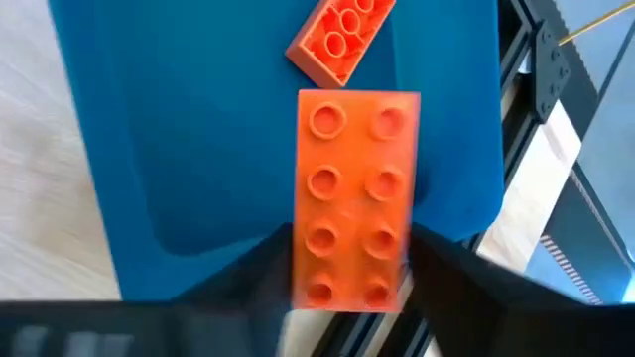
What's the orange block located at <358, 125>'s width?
approximately 3.4 centimetres
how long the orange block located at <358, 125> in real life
approximately 6.5 centimetres
